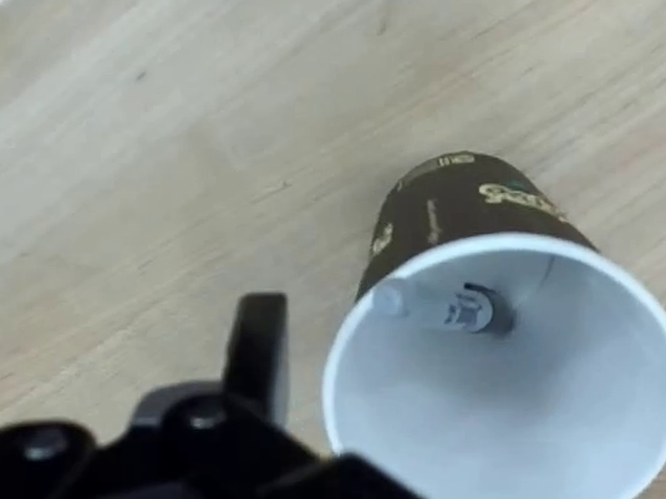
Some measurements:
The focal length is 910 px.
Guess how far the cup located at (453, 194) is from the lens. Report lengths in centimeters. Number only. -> 25.3
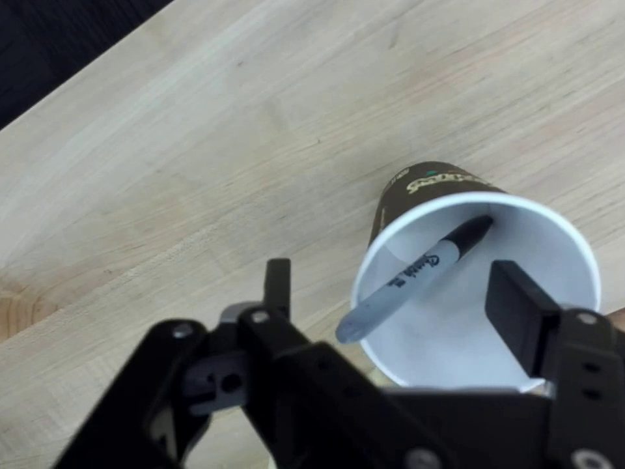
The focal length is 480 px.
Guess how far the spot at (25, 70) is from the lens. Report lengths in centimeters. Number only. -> 115.7
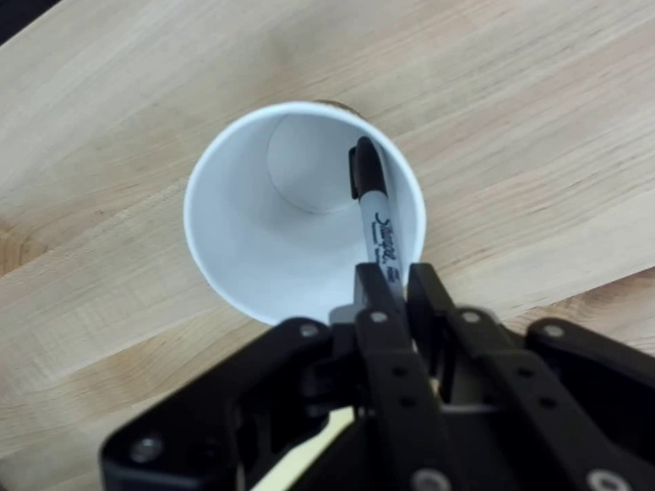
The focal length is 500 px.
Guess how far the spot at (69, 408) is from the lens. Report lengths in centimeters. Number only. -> 37.7
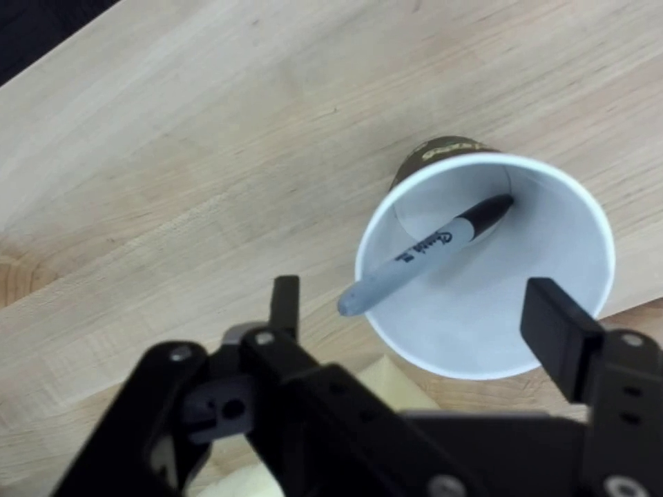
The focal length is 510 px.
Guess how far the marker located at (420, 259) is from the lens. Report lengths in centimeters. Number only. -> 20.3
